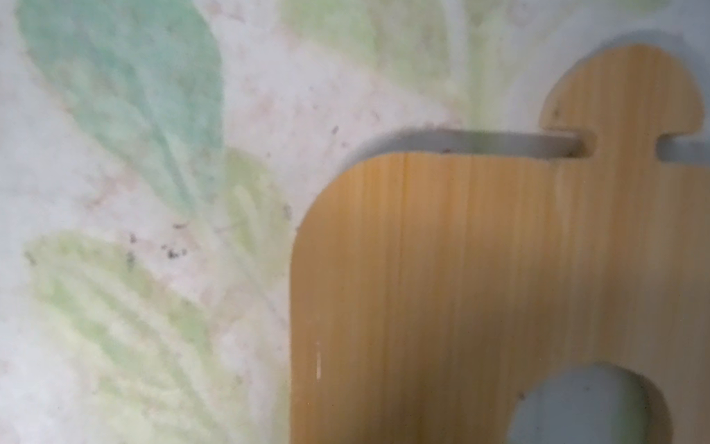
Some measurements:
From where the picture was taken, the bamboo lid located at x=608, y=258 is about 7.8 centimetres away.
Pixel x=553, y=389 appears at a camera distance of 8.7 centimetres.
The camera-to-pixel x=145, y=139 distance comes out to 8.7 centimetres.
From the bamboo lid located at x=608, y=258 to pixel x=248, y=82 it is 6.8 centimetres.
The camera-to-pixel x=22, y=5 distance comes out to 8.6 centimetres.
